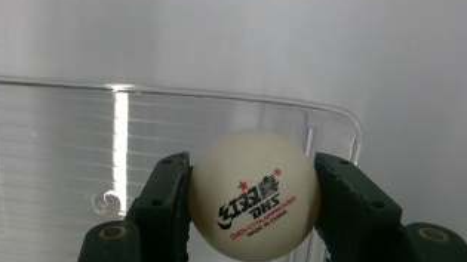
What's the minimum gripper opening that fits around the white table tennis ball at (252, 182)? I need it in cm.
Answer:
3.7 cm
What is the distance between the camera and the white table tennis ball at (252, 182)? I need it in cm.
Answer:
8.3 cm
